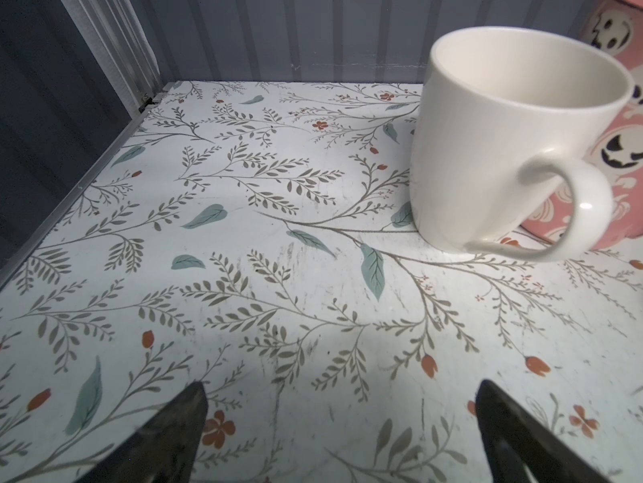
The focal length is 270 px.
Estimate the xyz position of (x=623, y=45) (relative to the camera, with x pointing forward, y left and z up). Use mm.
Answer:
(109, -133, 81)

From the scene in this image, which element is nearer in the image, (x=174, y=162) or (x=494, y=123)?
(x=494, y=123)

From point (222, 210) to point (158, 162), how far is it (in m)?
0.093

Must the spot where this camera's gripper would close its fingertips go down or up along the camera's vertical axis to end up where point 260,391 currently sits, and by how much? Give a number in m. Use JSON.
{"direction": "down", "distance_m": 0.020}

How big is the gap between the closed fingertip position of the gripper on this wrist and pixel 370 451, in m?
0.049

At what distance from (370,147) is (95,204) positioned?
232 millimetres

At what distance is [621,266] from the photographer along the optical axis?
16.5 centimetres

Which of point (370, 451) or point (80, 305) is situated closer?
point (370, 451)

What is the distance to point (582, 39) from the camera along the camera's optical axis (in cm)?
13.0

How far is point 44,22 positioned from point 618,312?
52.7 cm

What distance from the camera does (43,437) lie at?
135 mm

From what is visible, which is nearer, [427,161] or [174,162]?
[427,161]

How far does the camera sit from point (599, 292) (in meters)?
0.156

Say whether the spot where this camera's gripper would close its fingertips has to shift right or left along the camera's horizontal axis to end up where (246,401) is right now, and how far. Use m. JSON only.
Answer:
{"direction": "left", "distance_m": 0.043}

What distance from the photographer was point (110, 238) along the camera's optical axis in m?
0.206

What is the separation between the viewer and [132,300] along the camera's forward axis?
0.175 metres

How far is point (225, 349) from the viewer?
15.3cm

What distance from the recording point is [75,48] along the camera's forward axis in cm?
31.9

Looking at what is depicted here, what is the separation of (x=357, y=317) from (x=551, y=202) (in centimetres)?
14.0

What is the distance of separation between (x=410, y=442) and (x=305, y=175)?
0.615ft

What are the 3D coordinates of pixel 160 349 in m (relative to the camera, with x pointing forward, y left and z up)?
(0.155, 0.087, -0.055)

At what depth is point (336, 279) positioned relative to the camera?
0.173 metres

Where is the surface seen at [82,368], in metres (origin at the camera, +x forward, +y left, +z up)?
(0.153, 0.126, -0.063)

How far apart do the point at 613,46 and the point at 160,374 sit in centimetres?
26.3

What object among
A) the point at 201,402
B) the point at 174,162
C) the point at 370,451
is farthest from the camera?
the point at 174,162

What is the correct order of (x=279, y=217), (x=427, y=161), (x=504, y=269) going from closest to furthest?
(x=427, y=161) → (x=504, y=269) → (x=279, y=217)

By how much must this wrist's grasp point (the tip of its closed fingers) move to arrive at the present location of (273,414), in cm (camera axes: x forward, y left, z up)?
(3.9, 2.9, -2.7)
